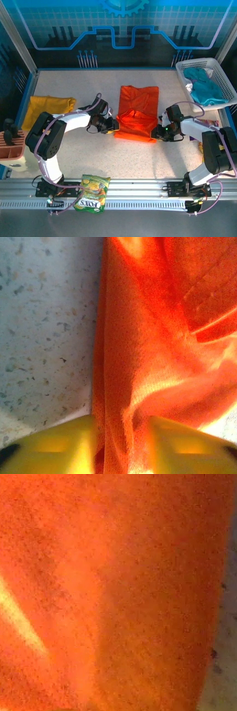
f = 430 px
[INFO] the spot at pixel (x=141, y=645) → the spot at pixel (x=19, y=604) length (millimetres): 32
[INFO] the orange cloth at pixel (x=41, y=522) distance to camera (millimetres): 88
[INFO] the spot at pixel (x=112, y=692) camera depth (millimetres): 85
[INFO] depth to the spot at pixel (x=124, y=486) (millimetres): 74
